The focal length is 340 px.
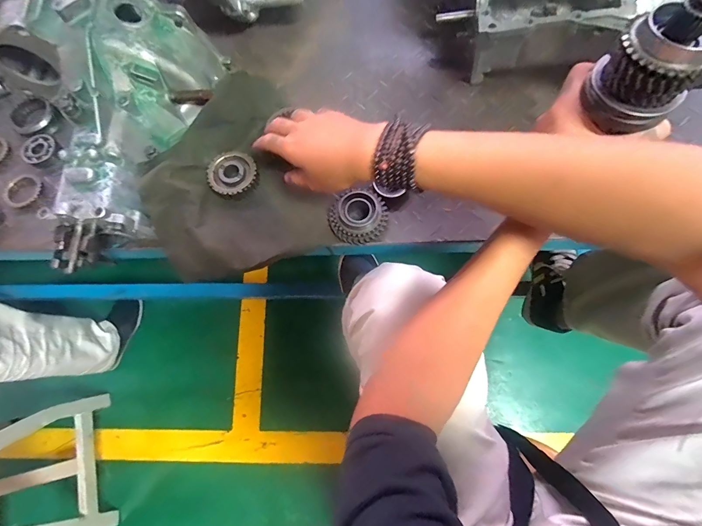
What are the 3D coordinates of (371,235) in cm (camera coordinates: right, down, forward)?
(2.7, -3.7, 45.3)

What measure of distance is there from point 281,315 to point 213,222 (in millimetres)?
746

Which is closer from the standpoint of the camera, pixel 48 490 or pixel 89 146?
pixel 89 146

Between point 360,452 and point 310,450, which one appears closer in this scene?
point 360,452

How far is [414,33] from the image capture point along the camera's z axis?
0.570m

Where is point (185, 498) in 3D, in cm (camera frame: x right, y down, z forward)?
(-53.1, 75.5, 108.5)

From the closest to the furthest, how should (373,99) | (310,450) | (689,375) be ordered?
(689,375)
(373,99)
(310,450)

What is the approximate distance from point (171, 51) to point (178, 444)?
1090 millimetres

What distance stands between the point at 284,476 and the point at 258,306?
1.820ft

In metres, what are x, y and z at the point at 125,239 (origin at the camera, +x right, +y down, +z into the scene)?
(-0.319, -0.033, 0.479)

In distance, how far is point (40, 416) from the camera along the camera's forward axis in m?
0.884

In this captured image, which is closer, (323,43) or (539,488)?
(539,488)

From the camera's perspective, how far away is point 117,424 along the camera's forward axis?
1.084 meters

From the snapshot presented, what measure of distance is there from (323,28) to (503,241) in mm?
498

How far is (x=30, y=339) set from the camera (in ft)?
2.803

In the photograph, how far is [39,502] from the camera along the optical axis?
102.4 cm

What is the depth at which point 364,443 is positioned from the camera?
11.09 inches

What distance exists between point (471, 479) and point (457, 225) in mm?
304

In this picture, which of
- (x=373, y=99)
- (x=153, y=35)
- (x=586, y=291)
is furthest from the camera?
(x=586, y=291)

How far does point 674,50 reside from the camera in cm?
23.3

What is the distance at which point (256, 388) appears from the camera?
1077mm

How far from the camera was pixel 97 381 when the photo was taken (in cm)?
110.5

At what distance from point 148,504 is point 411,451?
3.958ft
